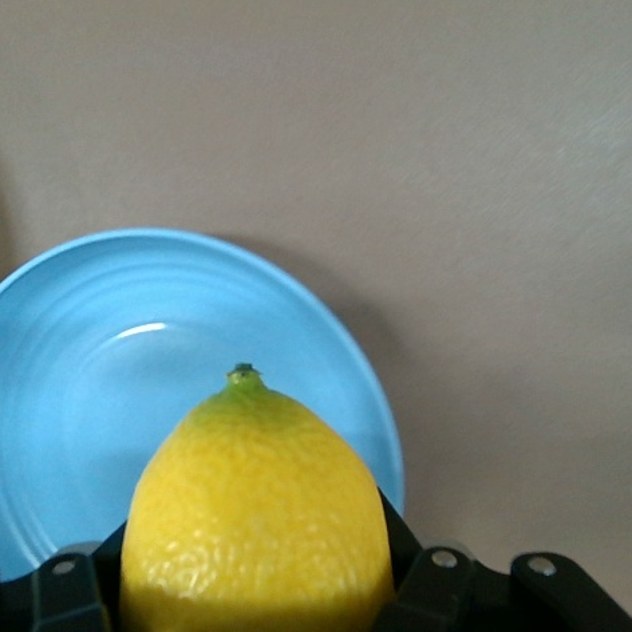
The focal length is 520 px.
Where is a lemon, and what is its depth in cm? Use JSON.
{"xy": [257, 532], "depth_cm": 9.5}
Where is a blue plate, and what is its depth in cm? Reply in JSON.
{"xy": [94, 347], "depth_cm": 22.9}
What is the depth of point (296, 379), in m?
0.211
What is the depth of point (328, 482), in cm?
10.8
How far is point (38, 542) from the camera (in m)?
0.243
